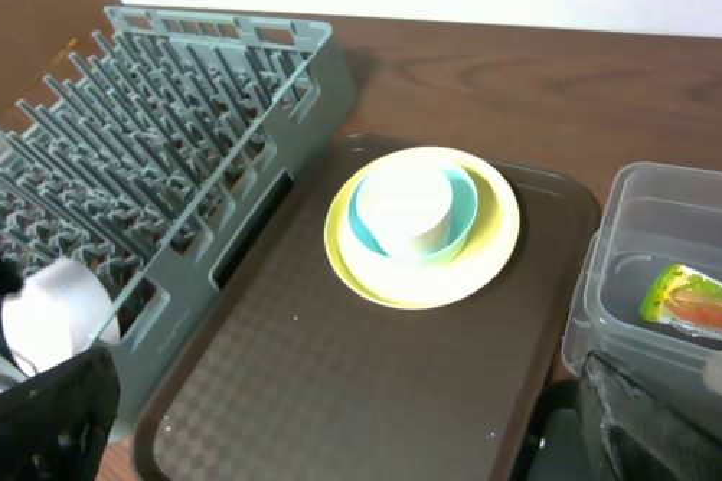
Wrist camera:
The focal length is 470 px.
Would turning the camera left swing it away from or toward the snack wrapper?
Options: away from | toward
away from
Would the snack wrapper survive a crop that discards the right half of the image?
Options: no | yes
no
